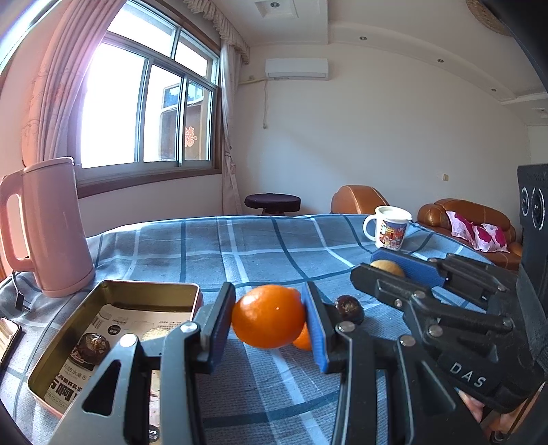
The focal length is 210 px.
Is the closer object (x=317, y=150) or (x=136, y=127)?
(x=136, y=127)

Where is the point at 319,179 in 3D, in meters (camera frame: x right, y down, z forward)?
(0.631, -0.663, 2.447)

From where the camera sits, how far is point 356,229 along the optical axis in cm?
52.6

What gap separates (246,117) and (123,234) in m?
2.515

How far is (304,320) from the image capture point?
102mm

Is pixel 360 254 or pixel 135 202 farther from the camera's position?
pixel 135 202

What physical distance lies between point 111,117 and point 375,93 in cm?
276.0

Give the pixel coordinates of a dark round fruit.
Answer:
[93,347]

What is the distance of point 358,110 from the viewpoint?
6.774 ft

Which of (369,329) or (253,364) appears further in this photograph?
(369,329)

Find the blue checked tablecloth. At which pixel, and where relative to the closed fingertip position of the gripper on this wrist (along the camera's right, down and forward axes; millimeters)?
(257, 246), offset (-22, -8, 299)

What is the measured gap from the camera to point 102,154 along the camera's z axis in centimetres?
91.9

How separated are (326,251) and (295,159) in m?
2.207

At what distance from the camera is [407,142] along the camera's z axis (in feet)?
6.662

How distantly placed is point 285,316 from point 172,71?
6.739ft

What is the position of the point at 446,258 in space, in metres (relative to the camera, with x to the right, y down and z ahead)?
(0.133, 0.018, 0.113)

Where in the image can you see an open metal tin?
(83, 326)

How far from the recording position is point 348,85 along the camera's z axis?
6.502 feet

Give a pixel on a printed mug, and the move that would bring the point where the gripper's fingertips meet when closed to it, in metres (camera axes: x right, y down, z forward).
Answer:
[390, 231], offset (0.296, -0.041, 0.312)

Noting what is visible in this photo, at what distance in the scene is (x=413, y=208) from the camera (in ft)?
7.399

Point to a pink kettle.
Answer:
(48,226)

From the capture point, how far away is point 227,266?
1.192 feet
